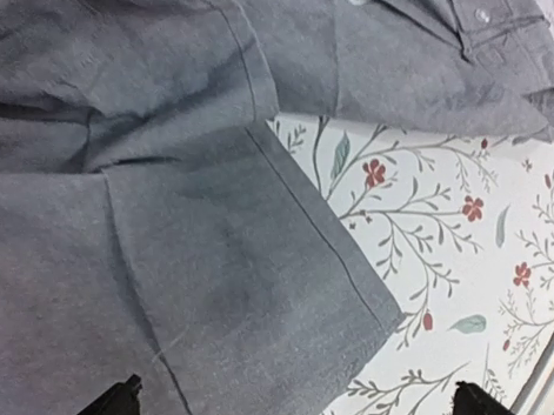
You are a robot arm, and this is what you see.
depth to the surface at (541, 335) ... 0.23 m
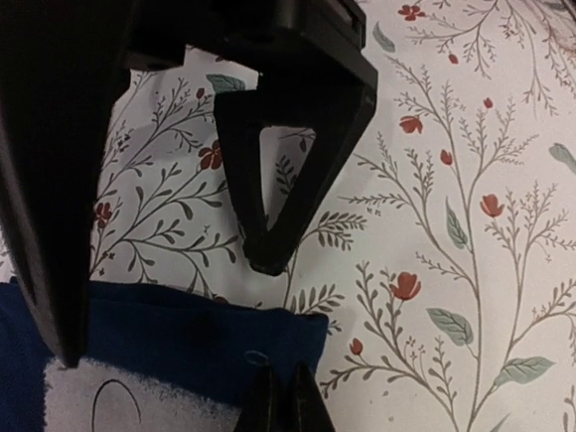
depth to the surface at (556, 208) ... 0.13 m
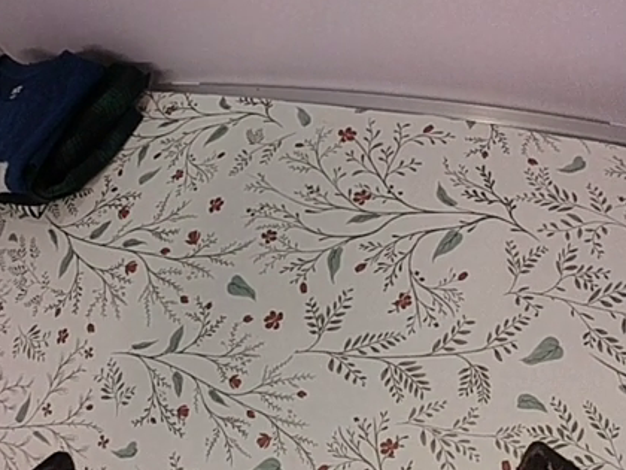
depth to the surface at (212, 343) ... 0.42 m
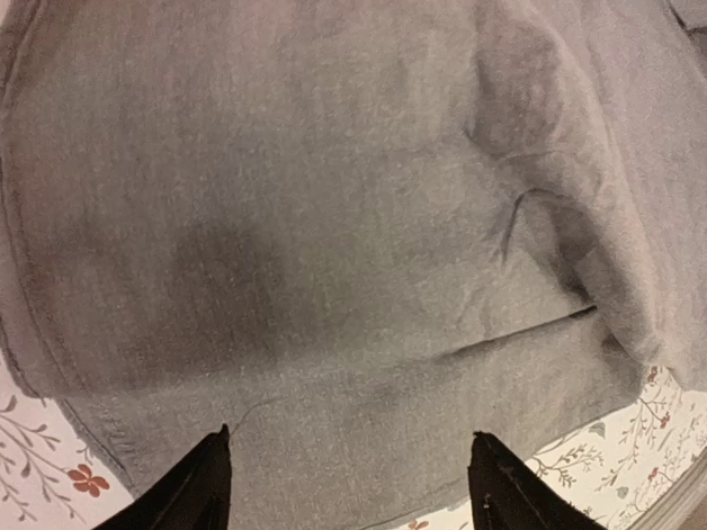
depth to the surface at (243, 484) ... 0.14 m
